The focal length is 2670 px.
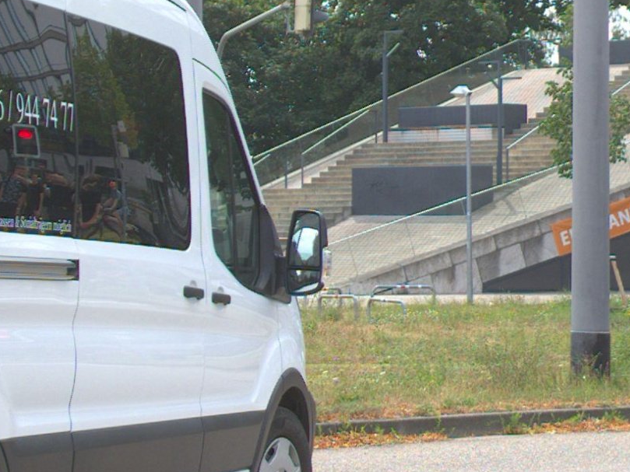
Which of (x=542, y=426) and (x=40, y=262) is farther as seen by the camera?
(x=542, y=426)

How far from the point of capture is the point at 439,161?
70.9 metres

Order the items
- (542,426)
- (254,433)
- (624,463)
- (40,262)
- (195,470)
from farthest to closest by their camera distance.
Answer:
(542,426) → (624,463) → (254,433) → (195,470) → (40,262)

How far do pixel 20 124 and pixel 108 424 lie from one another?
4.26 ft

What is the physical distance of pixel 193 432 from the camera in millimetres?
9897

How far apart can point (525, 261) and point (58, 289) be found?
2160 inches

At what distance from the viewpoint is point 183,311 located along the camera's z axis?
9.79 meters

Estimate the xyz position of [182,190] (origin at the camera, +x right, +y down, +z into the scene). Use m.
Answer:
(-0.48, -0.16, 9.80)

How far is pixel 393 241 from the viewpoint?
6505cm

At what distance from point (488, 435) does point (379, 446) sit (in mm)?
1049

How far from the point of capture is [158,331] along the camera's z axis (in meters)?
9.36

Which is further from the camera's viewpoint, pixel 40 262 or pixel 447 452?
pixel 447 452

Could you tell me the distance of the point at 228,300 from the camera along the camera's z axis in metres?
10.4

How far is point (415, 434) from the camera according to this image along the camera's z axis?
17.1 metres

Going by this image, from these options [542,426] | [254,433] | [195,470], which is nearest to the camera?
[195,470]

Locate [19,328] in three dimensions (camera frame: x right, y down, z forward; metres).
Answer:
(-0.88, 0.28, 8.03)

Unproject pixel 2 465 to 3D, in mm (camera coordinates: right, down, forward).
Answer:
(-927, 679, 7994)

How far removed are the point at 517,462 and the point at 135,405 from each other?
296 inches

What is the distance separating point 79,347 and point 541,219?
55.0m

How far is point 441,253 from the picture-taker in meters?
62.4

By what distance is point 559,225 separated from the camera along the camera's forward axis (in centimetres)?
6338

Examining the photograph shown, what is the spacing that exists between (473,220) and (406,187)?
10.1 feet
